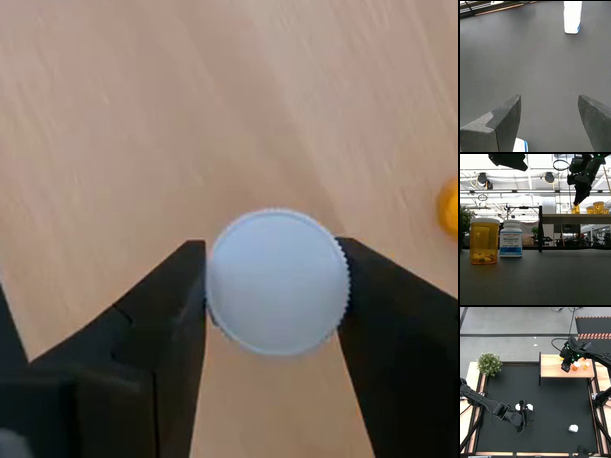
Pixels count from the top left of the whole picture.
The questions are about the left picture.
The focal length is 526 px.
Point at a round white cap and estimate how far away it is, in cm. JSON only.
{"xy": [277, 282], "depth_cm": 10.2}
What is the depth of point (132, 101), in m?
0.176
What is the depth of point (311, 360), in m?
0.166
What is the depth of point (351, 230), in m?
0.171
